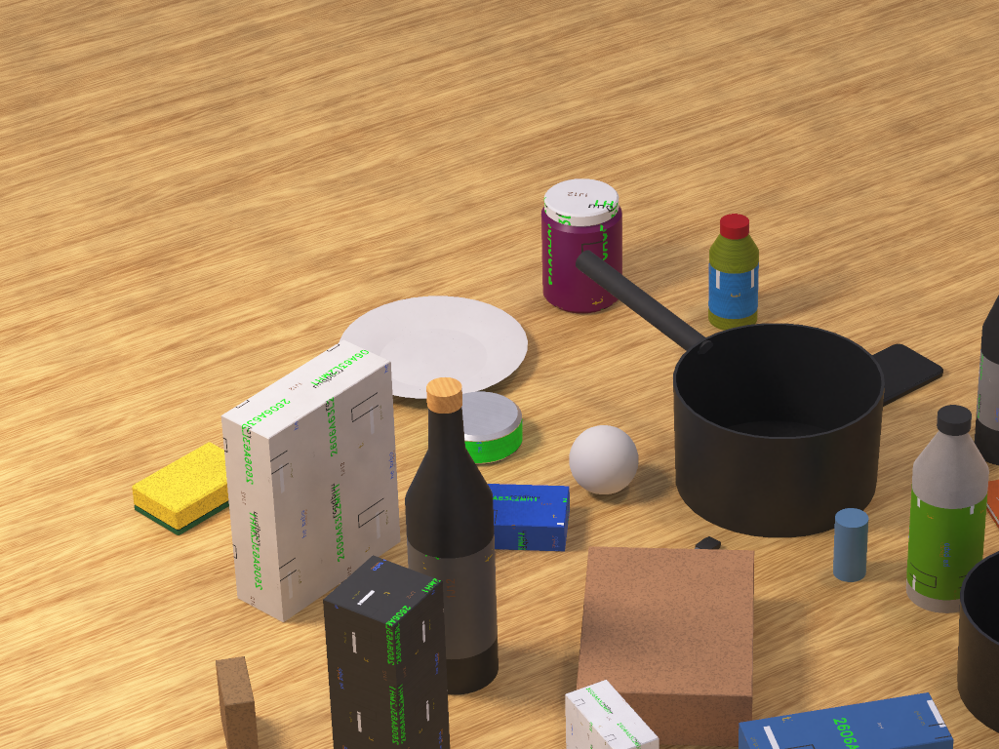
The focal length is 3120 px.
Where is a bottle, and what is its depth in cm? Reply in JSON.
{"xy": [733, 275], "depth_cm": 320.1}
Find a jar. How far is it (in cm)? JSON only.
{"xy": [576, 232], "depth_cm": 321.5}
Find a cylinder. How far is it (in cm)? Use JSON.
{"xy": [850, 544], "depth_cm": 285.1}
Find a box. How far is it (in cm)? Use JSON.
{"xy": [531, 517], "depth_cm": 292.2}
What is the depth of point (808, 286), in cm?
330.8
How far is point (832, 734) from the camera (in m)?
2.546
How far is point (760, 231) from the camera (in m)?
3.406
